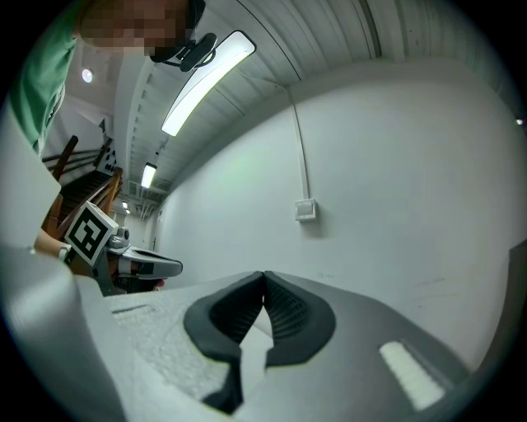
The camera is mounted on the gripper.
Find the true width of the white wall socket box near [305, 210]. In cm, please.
8.6 cm
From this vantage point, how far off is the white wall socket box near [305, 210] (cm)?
50.4 cm
